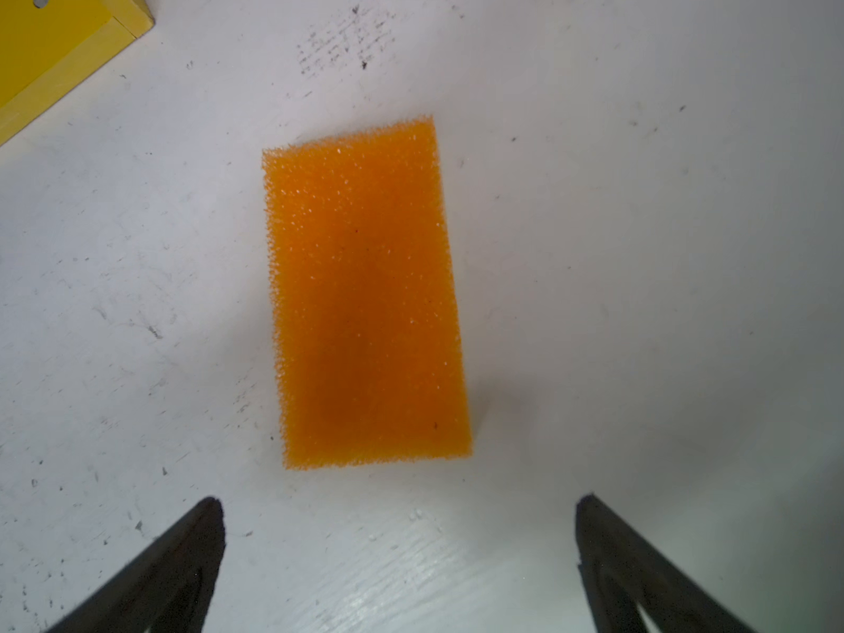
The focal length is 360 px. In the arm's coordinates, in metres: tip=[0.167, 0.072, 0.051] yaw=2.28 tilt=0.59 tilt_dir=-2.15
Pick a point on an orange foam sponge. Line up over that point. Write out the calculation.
Orange foam sponge: pixel (364, 290)
Spot straight below the gripper: (423, 462)
Offset right in the image ≈ -0.019 m
Offset up in the image ≈ 0.061 m
Image right, in the arm's axes = (cos(yaw), sin(yaw)) = (cos(2.28), sin(2.28)) = (-0.651, 0.759)
Image up, in the arm's axes = (-sin(yaw), cos(yaw)) = (-0.759, -0.651)
Move = offset right × image right + offset up × image up = -0.019 × (-0.651, 0.759) + 0.061 × (-0.759, -0.651) = (-0.034, -0.054) m
Goal = tip + move = (0.167, 0.072) + (-0.034, -0.054) = (0.133, 0.018) m
Length of the move = √((-0.034)² + (-0.054)²) = 0.064 m
Already lined up (within 0.02 m)? 0.064 ≥ 0.02, so no
